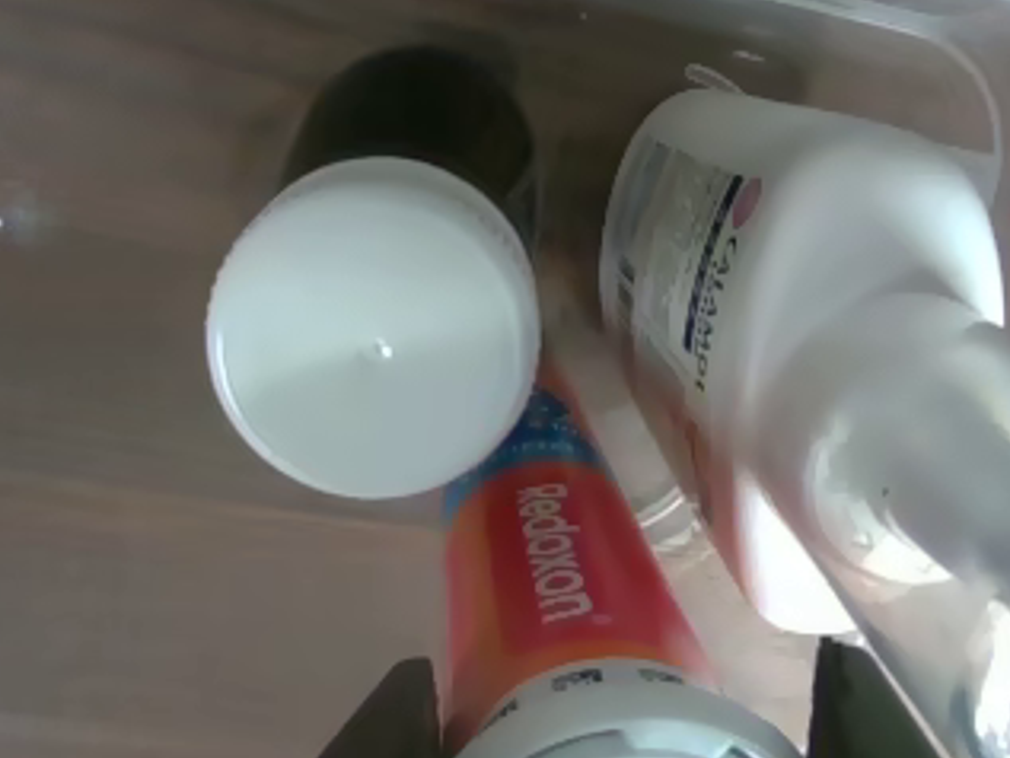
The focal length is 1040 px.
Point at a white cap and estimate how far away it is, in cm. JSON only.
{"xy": [371, 320], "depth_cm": 9.1}
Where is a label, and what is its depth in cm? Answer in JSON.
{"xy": [562, 600], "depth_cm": 9.7}
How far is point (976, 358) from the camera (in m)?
0.095
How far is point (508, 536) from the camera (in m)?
0.113
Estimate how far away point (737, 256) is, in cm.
11.9
